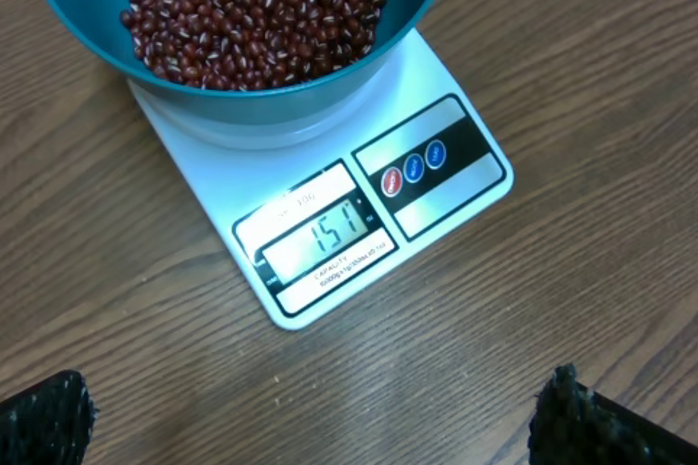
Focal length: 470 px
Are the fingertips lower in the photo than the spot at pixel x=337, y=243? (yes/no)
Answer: Yes.
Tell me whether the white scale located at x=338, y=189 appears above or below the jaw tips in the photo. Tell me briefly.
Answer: In the photo, the white scale located at x=338, y=189 is above the jaw tips.
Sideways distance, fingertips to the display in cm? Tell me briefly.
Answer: Close to 0.7 centimeters to the right.
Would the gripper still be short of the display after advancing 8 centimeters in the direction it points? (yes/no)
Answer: Yes.
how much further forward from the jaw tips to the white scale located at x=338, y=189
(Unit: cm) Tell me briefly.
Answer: 15.9 centimeters.
